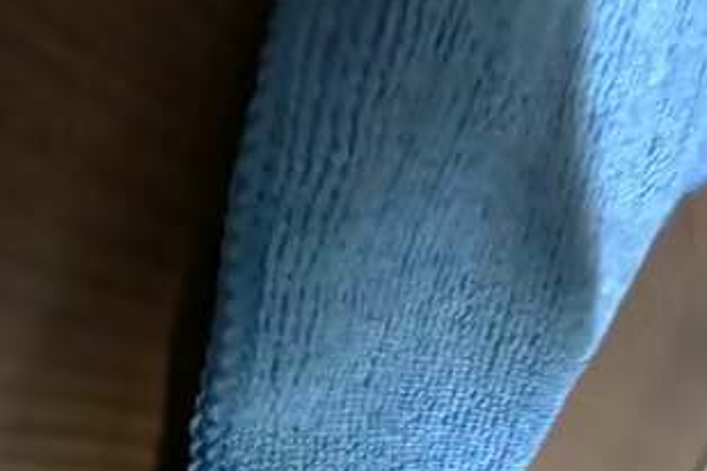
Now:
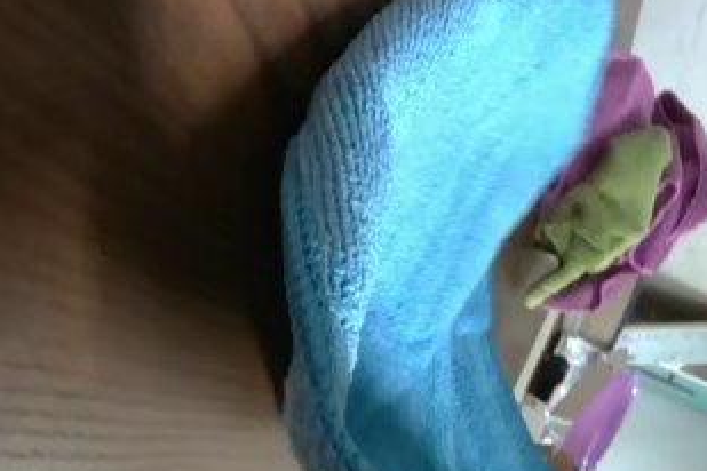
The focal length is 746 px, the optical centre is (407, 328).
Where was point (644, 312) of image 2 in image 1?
out of view
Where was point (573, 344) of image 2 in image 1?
out of view
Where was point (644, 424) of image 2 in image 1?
out of view
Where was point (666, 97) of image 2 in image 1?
out of view
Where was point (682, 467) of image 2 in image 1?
out of view
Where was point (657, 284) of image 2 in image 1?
out of view
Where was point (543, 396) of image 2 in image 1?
out of view
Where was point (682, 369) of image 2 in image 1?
out of view
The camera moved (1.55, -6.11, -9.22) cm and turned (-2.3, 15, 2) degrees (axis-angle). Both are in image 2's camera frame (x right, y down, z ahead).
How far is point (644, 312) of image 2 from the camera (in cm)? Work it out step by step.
Same point in image 1: out of view, so can't triangulate
Depth: about 161.5 cm
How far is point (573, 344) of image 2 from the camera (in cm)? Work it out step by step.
Same point in image 1: out of view, so can't triangulate
Depth: about 143.8 cm
